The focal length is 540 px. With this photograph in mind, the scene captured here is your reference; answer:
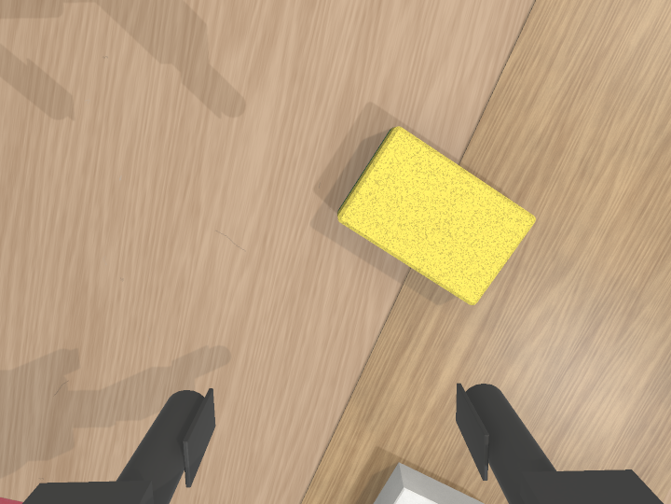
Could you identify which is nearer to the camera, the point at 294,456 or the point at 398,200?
the point at 398,200

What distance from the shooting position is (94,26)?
297 mm

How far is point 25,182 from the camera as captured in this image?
1.032 ft

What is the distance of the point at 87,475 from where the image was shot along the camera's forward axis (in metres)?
0.353

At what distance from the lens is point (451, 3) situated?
295 mm

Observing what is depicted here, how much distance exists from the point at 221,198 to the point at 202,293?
0.194 ft

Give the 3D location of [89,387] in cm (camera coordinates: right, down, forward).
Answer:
(-15.4, 8.5, 34.1)

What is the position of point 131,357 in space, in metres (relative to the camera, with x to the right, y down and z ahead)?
(-0.126, 0.065, 0.336)

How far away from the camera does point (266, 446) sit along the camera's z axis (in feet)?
1.144

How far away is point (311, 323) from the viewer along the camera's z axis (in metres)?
0.332

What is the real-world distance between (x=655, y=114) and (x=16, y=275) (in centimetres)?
38.3

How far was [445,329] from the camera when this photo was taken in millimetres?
331

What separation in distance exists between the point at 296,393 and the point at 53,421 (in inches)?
6.14

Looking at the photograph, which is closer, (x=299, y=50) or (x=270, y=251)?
(x=299, y=50)

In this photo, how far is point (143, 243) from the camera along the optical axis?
32.2 centimetres

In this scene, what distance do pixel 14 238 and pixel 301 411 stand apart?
0.661 feet

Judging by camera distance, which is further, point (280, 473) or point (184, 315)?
point (280, 473)

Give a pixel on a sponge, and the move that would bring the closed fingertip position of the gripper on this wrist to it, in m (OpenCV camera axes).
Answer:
[434,216], offset (0.053, -0.064, 0.131)
